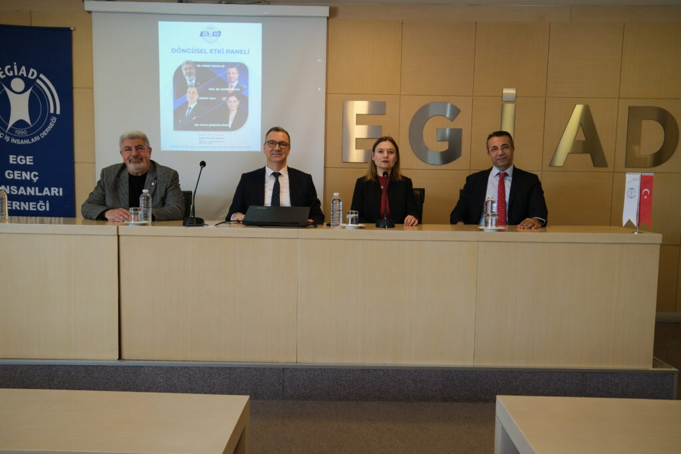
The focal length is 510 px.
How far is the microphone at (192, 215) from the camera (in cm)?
286.3
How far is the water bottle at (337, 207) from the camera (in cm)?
288.0
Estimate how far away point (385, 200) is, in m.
2.849
